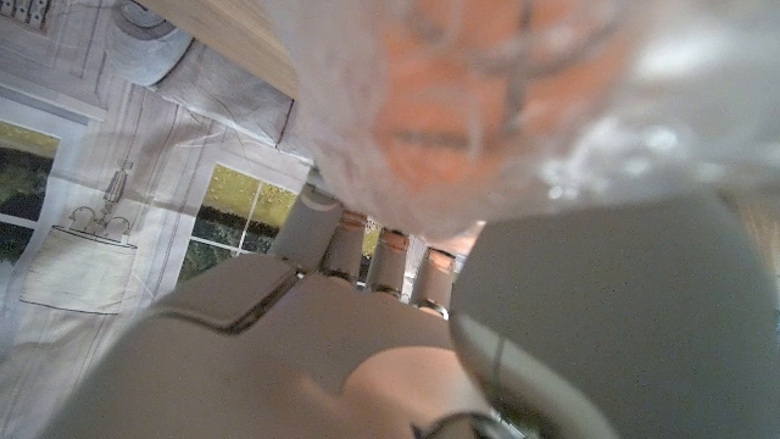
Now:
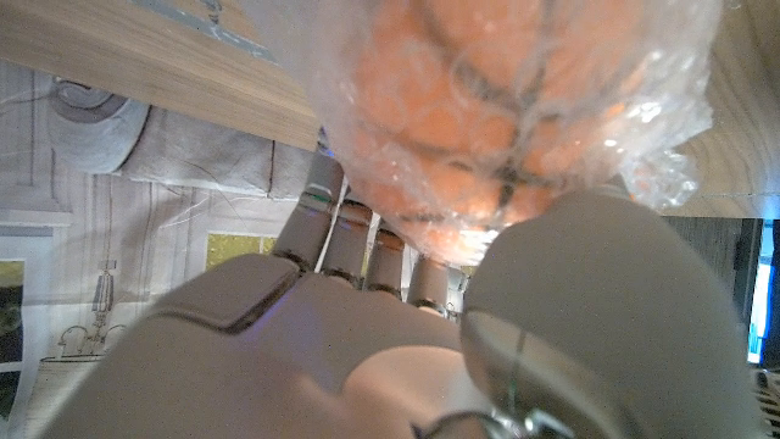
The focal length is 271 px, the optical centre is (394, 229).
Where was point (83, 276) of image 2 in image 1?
[103, 167]
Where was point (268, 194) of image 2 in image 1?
[277, 145]
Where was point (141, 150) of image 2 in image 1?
[177, 74]
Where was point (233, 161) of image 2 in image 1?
[253, 107]
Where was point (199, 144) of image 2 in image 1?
[227, 83]
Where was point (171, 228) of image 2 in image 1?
[185, 149]
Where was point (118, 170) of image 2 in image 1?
[154, 86]
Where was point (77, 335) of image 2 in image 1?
[86, 215]
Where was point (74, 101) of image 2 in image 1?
[131, 17]
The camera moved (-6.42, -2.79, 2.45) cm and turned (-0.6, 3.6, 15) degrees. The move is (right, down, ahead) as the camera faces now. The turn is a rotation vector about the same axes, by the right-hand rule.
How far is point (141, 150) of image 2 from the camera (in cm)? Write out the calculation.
Same point in image 1: (177, 74)
Lens distortion: small, but non-square pixels can throw off triangulation
Estimated depth ≈ 37.8 cm
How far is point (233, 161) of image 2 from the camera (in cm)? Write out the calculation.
Same point in image 1: (253, 107)
Lens distortion: small, but non-square pixels can throw off triangulation
Estimated depth ≈ 43.3 cm
